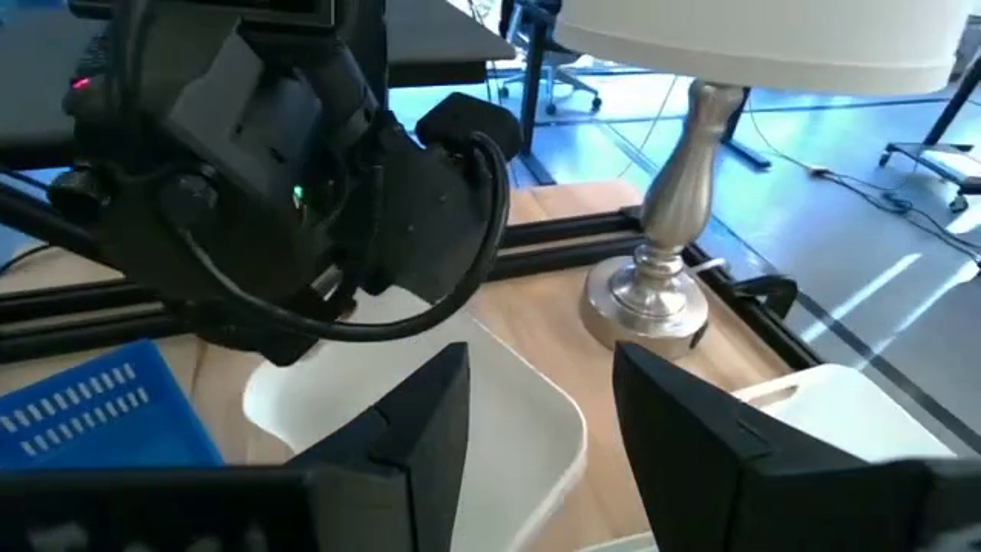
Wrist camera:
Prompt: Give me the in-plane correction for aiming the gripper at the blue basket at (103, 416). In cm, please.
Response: left: 30.8 cm, then down: 17.3 cm

